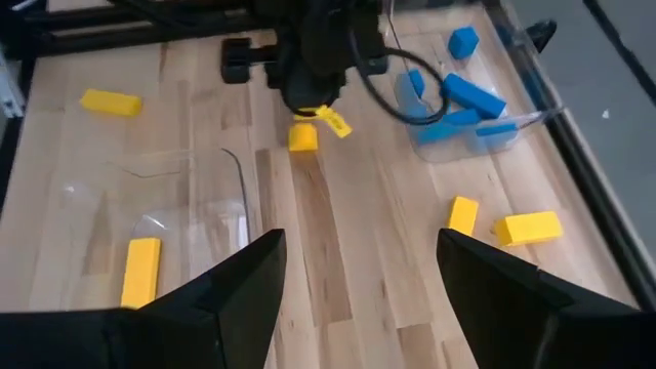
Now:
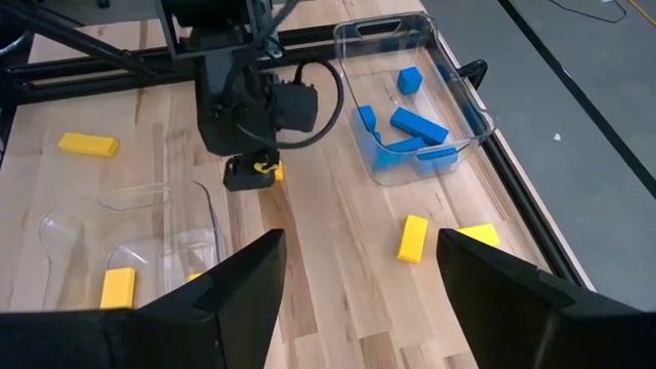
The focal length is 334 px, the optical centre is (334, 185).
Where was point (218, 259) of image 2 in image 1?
[247, 234]
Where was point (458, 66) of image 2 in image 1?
[520, 26]
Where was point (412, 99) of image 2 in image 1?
[465, 65]
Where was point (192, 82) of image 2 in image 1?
[219, 37]
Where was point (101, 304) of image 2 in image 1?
[126, 275]
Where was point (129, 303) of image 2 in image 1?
[153, 276]
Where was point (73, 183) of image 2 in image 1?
[95, 145]
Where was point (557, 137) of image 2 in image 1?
[605, 115]
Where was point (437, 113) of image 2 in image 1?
[493, 82]
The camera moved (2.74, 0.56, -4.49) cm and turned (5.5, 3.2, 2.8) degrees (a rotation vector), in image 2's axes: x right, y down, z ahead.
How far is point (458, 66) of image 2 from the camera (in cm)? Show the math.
Same point in image 1: (520, 26)
Lens distortion: small
Corrected for the turn = (520, 26) rotated by (-5.5, -3.2, -2.8) degrees = (483, 60)
Disparity in x = 483 - 458 = 25 px
Pixels from centre = 483 - 334 = 149 px
Depth = (focal length · move right - pixels from centre · move ahead) / disparity = (334 · 2.74 - 149 · (-4.49)) / 25 = (915.16 - (-669.01)) / 25 = 1584.17 / 25 = 63.4 cm
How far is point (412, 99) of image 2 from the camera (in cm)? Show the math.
Same point in image 1: (465, 65)
Lens distortion: small
Corrected for the turn = (465, 65) rotated by (-5.5, -3.2, -2.8) degrees = (436, 97)
Disparity in x = 436 - 412 = 24 px
Pixels from centre = 436 - 334 = 102 px
Depth = (focal length · move right - pixels from centre · move ahead) / disparity = (334 · 2.74 - 102 · (-4.49)) / 24 = (915.16 - (-457.98)) / 24 = 1373.14 / 24 = 57.2 cm
